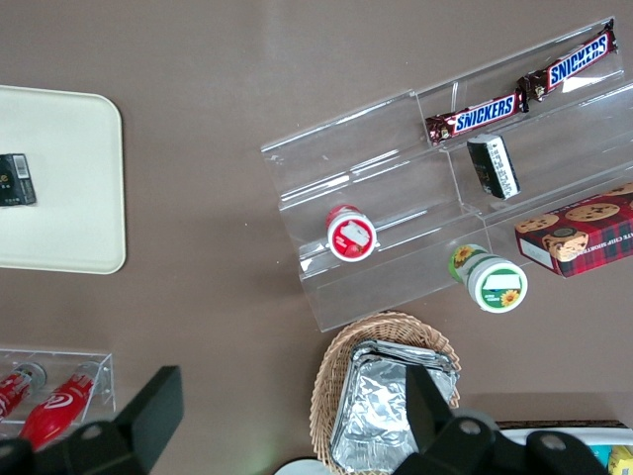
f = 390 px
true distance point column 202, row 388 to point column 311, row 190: 14.9 inches
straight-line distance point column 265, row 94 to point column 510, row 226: 14.3 inches
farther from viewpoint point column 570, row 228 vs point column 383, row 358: point column 383, row 358
